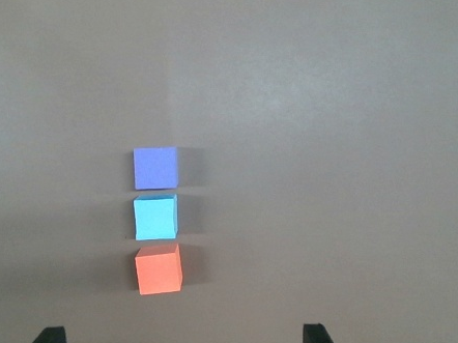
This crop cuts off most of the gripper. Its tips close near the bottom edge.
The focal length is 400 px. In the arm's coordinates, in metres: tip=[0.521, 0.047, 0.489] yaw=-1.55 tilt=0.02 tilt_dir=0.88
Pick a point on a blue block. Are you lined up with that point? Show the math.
Blue block: pixel (154, 210)
Where the gripper would land: (207, 191)
Offset right in the image ~ -0.077 m
Offset up in the image ~ -0.020 m
Image right, in the arm's axes = (cos(yaw), sin(yaw)) = (cos(-1.55), sin(-1.55)) = (0.021, -1.000)
Image up, in the arm's axes = (-sin(yaw), cos(yaw)) = (1.000, 0.021)
Move = offset right * image right + offset up * image up = -0.077 * (0.021, -1.000) + (-0.020) * (1.000, 0.021) = (-0.022, 0.077) m
Goal = tip + move = (0.521, 0.047) + (-0.022, 0.077) = (0.499, 0.124) m
Length of the move = sqrt((-0.022)**2 + 0.077**2) = 0.080 m
Lined up (within 0.02 m)? 0.080 >= 0.02, so no
